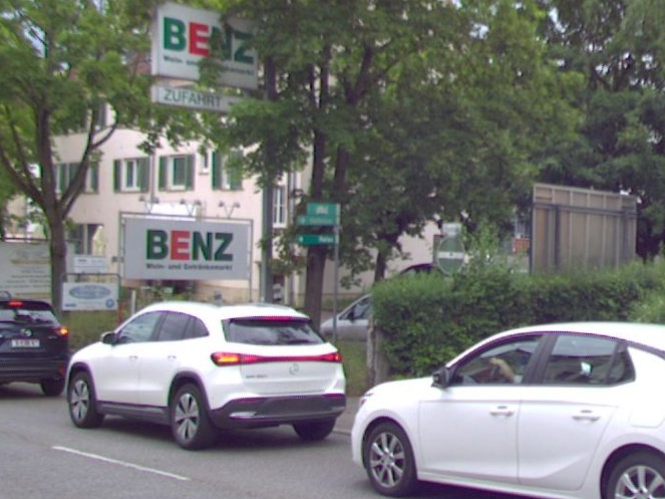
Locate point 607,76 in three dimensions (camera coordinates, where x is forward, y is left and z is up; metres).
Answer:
(26.83, -7.56, 4.64)

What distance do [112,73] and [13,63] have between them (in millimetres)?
6094

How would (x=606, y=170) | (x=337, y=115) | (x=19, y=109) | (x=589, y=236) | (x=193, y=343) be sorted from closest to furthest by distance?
(x=193, y=343)
(x=337, y=115)
(x=589, y=236)
(x=606, y=170)
(x=19, y=109)

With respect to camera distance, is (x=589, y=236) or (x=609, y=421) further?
(x=589, y=236)

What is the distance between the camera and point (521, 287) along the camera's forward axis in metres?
16.6

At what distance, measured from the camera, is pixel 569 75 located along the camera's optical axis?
19689 mm

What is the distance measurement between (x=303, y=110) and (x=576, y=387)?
12.5m

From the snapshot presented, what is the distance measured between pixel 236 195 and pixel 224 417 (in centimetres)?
3031

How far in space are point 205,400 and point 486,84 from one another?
13241mm

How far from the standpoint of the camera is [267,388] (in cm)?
1107

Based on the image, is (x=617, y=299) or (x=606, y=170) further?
(x=606, y=170)

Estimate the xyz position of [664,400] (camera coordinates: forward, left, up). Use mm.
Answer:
(6185, -2131, -939)

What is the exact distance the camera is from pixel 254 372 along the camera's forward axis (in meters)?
10.9

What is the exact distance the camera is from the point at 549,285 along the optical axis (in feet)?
56.9

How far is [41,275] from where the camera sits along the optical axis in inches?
1251

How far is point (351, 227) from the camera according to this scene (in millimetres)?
18778

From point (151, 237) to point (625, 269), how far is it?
1814cm

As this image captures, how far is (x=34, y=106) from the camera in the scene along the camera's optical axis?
87.6 feet

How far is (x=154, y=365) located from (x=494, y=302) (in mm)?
6534

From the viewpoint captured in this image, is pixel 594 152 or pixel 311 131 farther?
pixel 594 152

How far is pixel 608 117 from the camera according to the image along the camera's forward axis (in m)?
23.7

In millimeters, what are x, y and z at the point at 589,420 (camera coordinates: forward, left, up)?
(6592, -1741, -1128)

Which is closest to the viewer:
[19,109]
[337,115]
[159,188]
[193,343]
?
[193,343]
